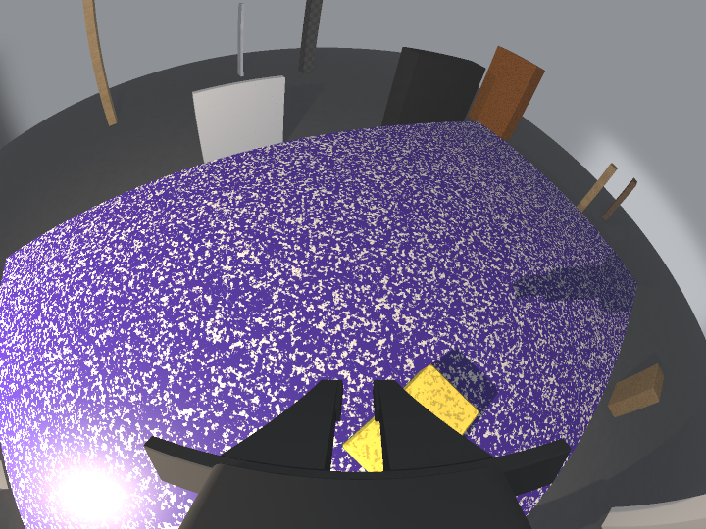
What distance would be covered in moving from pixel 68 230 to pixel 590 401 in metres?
0.813

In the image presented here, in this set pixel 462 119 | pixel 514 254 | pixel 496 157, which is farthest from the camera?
pixel 462 119

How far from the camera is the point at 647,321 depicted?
140.8 cm

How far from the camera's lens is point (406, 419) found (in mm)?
78

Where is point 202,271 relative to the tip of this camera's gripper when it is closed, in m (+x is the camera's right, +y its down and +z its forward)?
(-0.171, -0.043, 0.174)

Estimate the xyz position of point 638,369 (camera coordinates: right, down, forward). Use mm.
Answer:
(2015, 743, 1123)

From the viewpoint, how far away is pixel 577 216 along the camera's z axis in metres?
0.523

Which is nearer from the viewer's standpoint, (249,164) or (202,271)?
(202,271)

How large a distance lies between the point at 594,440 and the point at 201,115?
8.726 ft

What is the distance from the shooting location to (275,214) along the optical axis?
1.146 ft

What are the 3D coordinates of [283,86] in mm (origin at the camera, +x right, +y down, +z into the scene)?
(-384, -987, 1303)

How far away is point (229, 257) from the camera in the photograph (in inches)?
11.84

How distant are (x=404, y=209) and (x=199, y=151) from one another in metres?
1.696

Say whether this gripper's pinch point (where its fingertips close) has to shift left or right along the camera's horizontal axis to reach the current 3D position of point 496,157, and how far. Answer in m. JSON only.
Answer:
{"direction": "right", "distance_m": 0.344}

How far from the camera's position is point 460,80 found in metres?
1.434

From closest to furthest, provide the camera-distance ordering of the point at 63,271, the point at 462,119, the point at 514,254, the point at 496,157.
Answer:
the point at 63,271 < the point at 514,254 < the point at 496,157 < the point at 462,119

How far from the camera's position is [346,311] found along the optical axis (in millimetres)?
289

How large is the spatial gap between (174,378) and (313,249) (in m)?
0.210

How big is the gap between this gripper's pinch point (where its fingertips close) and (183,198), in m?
0.365

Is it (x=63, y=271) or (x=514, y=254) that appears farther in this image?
(x=514, y=254)

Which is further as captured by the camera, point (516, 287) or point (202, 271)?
point (516, 287)

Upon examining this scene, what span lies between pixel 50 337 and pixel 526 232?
0.729 metres

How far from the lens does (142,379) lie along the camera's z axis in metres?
0.202

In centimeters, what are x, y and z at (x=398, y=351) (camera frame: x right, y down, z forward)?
(4.6, 8.8, 27.2)

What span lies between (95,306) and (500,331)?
49.0cm

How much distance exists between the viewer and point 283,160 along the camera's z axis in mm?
419
